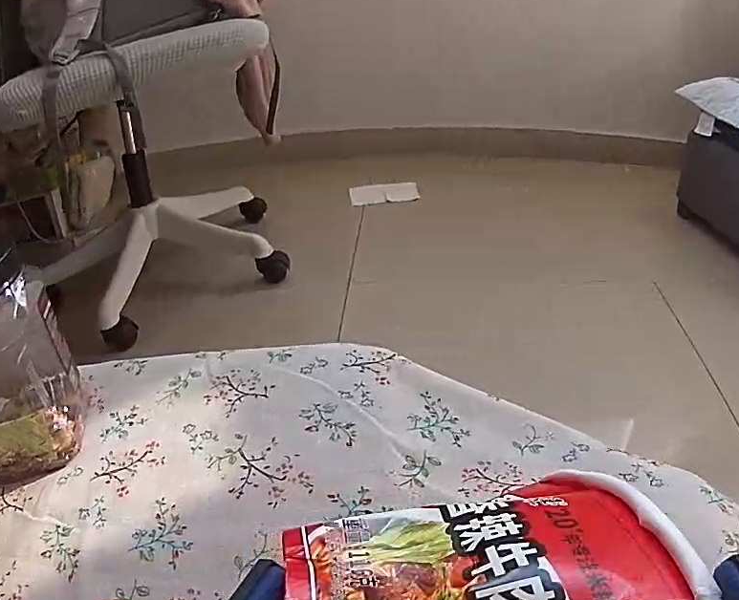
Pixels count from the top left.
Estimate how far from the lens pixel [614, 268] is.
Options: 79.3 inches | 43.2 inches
43.2 inches
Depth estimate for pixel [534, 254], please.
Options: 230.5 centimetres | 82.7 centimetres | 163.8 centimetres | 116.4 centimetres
116.4 centimetres
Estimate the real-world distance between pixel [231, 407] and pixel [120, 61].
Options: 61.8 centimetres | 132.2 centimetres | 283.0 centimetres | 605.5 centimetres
61.8 centimetres
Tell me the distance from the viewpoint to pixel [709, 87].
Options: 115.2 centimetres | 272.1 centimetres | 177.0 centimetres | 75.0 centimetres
115.2 centimetres
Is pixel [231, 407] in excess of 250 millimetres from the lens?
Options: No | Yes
Yes
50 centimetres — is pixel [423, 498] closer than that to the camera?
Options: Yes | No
Yes
